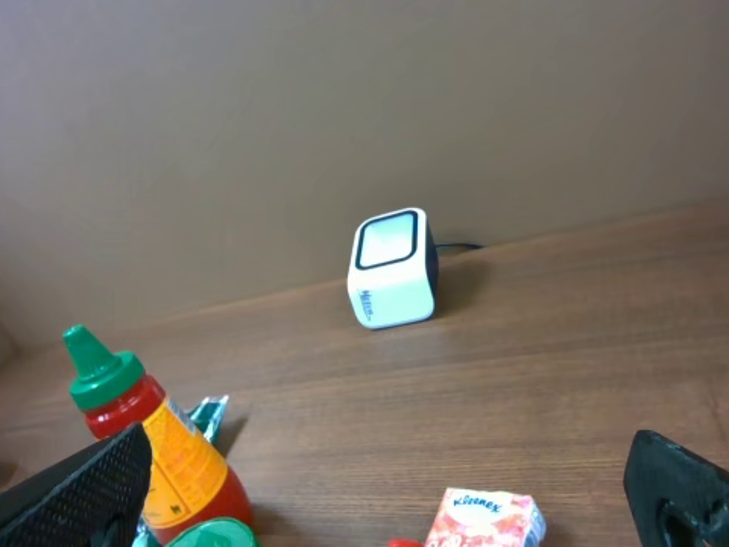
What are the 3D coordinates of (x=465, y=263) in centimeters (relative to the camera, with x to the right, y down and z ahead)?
(12.6, -1.2, 60.9)

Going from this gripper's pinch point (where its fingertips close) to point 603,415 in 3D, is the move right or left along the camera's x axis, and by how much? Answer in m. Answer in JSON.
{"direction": "right", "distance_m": 0.158}

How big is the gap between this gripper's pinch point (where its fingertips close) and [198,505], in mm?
271

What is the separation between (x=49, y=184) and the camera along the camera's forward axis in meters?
0.781

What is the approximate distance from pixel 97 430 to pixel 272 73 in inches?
17.74

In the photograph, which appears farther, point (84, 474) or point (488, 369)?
point (488, 369)

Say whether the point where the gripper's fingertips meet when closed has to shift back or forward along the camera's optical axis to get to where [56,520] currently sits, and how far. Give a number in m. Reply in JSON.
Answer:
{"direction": "back", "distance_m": 0.024}

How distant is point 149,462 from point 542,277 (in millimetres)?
477

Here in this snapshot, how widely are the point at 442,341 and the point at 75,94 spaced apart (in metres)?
0.603

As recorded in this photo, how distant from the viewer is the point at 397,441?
1.239 ft

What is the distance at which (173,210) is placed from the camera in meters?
0.738

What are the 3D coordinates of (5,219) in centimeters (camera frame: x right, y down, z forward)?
(-59.7, -9.0, 84.4)

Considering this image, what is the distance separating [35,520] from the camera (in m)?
0.067

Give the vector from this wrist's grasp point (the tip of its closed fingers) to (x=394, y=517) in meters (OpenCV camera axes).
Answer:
(0.015, 0.123, 0.223)

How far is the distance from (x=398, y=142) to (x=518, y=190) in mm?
156

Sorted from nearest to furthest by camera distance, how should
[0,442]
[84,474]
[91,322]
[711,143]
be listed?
[84,474], [711,143], [0,442], [91,322]

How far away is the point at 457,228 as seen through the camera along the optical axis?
0.627m

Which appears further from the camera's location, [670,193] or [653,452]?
[670,193]

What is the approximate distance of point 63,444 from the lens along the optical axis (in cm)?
57.7

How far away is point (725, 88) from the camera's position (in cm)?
47.2

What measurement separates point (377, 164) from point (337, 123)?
69mm

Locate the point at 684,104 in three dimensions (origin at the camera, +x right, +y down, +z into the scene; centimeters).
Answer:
(33.1, -17.5, 48.9)

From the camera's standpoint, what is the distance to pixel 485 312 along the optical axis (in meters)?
0.496

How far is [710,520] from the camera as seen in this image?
69 mm

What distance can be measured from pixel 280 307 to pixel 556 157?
41.0cm

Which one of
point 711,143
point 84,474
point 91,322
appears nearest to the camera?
point 84,474

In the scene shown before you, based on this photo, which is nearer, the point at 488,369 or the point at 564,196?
the point at 488,369
